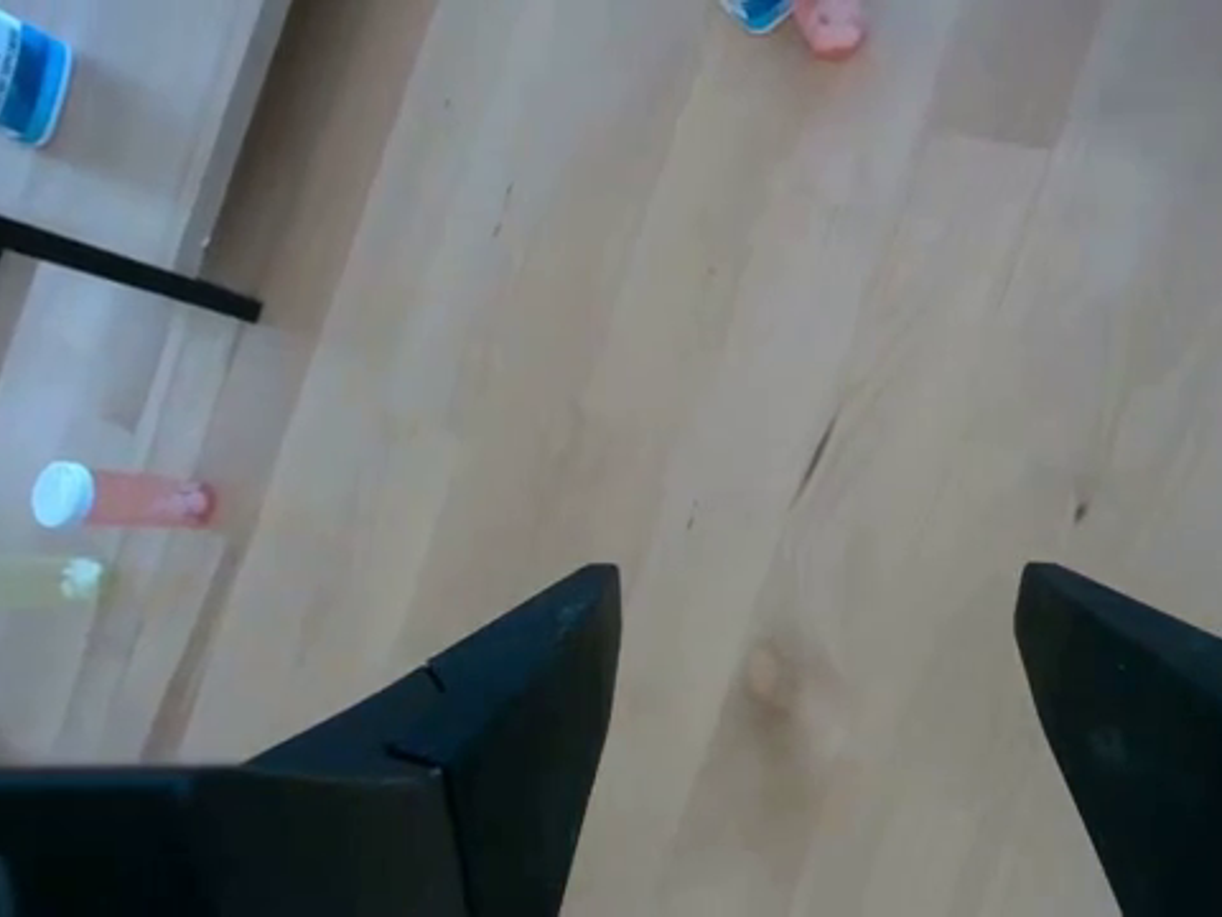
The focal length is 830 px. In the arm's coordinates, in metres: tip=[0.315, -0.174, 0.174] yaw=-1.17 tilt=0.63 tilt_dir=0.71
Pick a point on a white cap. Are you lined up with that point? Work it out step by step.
White cap: at (62, 492)
Spot straight below the gripper: (886, 649)
Offset right in the image: about -0.324 m
Offset up in the image: about 0.064 m
Image right, in the arm's axes = (cos(yaw), sin(yaw)) = (cos(-1.17), sin(-1.17)) = (0.390, -0.921)
Image up, in the arm's axes = (-sin(yaw), cos(yaw)) = (0.921, 0.390)
Move = offset right * image right + offset up * image up = -0.324 * (0.390, -0.921) + 0.064 * (0.921, 0.390) = (-0.067, 0.323) m
New position = tip + move = (0.315, -0.174) + (-0.067, 0.323) = (0.248, 0.149) m
Length of the move = sqrt((-0.067)^2 + 0.323^2) = 0.330 m
Lined up (within 0.02 m)? 0.330 >= 0.02, so no
